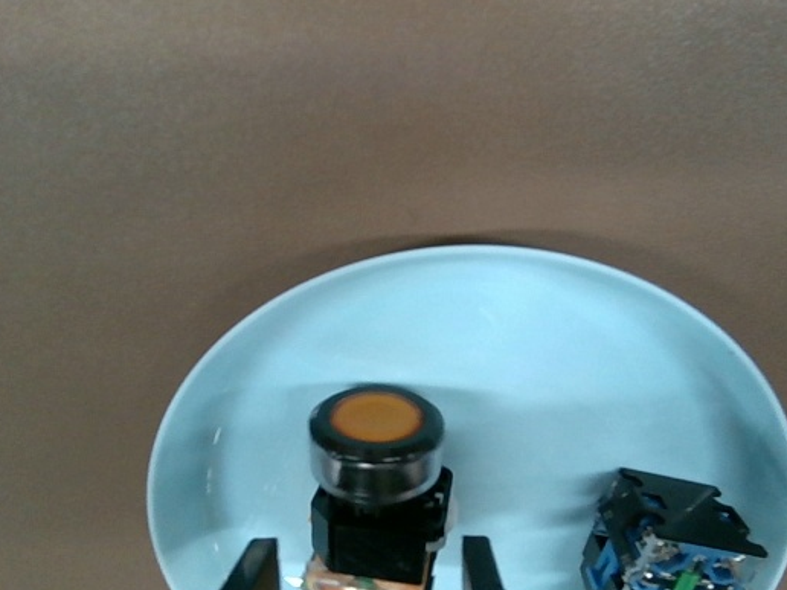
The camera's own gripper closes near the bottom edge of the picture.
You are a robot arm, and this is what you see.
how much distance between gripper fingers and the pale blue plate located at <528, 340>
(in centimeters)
7.6
